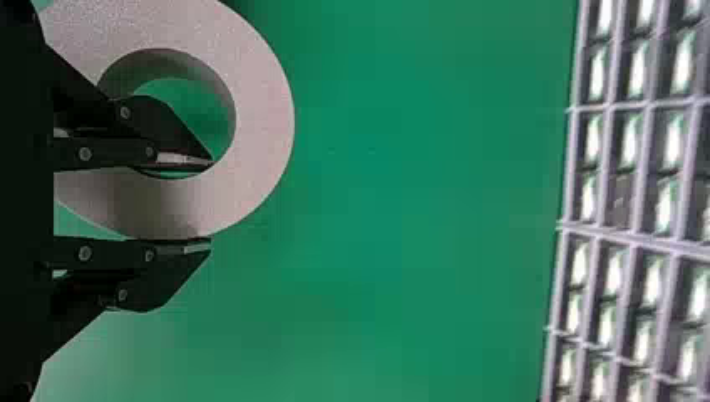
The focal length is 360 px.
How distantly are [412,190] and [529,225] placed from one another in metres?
0.220

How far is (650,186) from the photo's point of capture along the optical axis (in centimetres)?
43.0

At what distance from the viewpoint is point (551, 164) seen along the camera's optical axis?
0.497m

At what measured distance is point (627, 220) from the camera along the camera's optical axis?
0.454 metres

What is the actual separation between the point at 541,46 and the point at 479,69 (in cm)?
12.1

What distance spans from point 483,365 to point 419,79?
1.224 ft

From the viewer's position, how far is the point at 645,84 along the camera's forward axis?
42.2 cm

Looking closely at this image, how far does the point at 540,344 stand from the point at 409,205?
356 mm

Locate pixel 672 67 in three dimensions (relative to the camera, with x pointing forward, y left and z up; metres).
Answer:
(0.401, -0.354, 0.153)

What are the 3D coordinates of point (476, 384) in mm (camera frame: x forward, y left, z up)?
(473, -158, -237)

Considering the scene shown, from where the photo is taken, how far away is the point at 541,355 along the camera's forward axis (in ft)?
1.816

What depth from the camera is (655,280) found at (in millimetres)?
433

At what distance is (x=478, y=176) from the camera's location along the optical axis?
1.371 ft

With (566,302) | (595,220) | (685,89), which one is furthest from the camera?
(566,302)

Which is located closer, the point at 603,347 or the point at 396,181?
the point at 396,181

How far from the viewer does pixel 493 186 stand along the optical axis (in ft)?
1.428

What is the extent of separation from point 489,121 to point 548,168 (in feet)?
0.466

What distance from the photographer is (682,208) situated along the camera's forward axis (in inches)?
16.05

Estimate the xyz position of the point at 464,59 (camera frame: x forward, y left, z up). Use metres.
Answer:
(0.380, -0.114, 0.153)

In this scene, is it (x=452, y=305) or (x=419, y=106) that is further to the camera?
(x=452, y=305)

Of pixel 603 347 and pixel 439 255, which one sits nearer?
pixel 439 255

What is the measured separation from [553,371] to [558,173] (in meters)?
0.302

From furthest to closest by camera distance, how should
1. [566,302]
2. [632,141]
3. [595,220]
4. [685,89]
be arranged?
1. [566,302]
2. [595,220]
3. [632,141]
4. [685,89]
